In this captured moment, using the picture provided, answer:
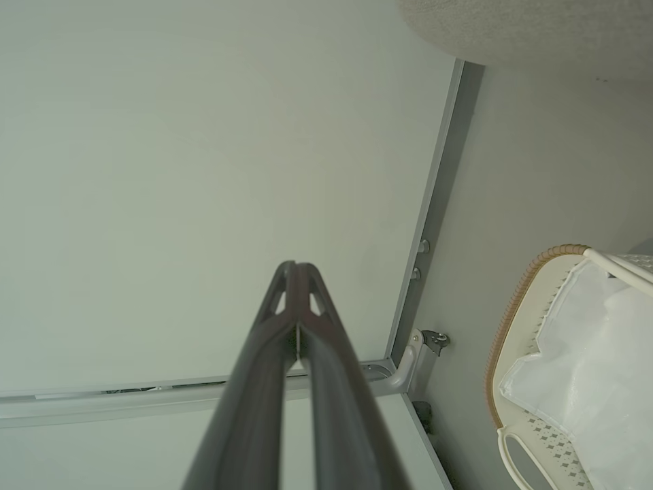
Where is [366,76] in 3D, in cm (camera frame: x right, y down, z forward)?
(7.5, -31.5, 63.5)

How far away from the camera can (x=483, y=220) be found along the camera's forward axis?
28.31 inches

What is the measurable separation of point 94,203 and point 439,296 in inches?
32.45

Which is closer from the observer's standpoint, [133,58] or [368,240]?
[133,58]

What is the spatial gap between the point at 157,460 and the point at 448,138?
96.9 centimetres

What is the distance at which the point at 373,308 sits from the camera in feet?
3.09

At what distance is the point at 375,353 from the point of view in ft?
3.41

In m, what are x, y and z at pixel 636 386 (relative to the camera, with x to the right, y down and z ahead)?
(0.353, 0.162, 0.408)

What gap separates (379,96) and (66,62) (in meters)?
0.56

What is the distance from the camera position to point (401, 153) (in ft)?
2.38

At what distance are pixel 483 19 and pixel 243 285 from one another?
0.69 meters

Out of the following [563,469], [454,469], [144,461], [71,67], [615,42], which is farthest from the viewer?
[454,469]

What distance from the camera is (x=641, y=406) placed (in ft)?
1.31

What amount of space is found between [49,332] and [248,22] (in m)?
0.82

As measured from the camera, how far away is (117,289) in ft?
2.35

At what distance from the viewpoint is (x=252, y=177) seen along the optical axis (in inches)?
26.93

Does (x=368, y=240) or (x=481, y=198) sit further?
(x=368, y=240)

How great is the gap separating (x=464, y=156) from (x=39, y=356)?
1135 millimetres

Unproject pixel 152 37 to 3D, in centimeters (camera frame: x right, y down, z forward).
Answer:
(-29.0, -35.0, 52.2)

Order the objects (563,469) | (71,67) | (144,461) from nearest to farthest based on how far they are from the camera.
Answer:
1. (563,469)
2. (71,67)
3. (144,461)

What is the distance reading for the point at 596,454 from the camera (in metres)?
0.43

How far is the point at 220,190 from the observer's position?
68.1 cm

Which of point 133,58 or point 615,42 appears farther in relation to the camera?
point 133,58
